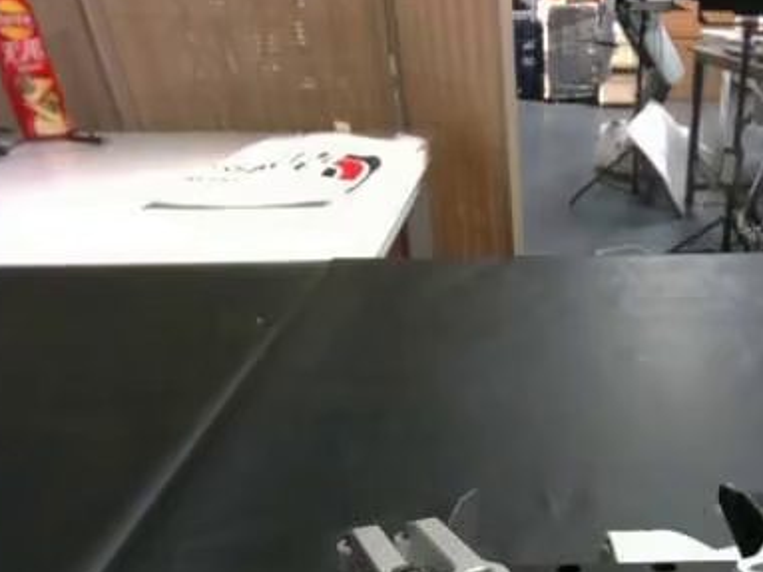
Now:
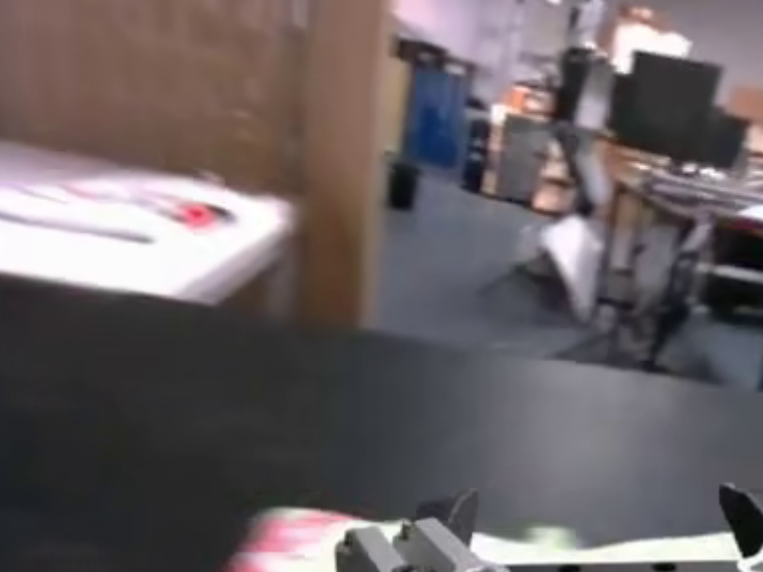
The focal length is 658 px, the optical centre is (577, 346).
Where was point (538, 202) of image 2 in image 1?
[605, 96]
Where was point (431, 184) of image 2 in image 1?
hidden
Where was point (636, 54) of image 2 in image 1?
out of view
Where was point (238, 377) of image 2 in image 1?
[500, 331]
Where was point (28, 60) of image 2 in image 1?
[131, 45]
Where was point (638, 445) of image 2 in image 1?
out of view
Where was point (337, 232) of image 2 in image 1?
[472, 161]
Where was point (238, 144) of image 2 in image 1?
[341, 90]
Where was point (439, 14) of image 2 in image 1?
out of view
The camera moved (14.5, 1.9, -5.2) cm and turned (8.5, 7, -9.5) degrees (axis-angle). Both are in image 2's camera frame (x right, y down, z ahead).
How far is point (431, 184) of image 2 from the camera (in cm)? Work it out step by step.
In image 1: hidden, so can't triangulate
Depth by eye ≈ 621.5 cm
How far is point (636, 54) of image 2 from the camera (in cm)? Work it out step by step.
In image 1: out of view, so can't triangulate
Depth by eye ≈ 218.6 cm
